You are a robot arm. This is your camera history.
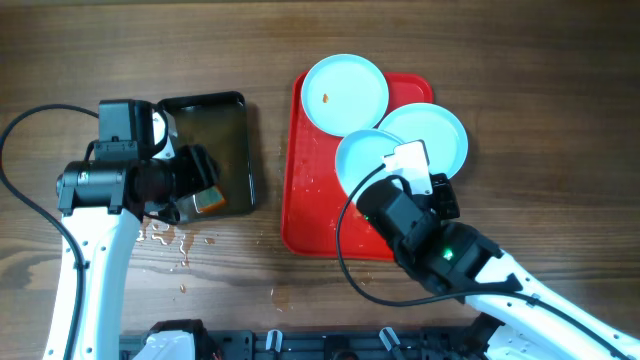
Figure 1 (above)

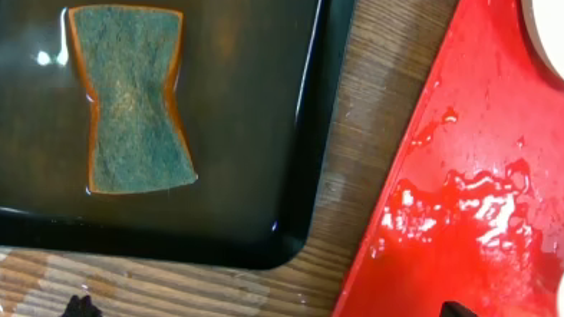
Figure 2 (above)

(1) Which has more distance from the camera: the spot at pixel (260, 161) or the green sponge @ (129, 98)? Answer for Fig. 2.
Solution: The spot at pixel (260, 161)
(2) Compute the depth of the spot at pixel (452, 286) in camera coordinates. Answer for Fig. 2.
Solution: 34.0 cm
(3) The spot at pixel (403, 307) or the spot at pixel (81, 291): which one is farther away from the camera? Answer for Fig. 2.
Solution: The spot at pixel (403, 307)
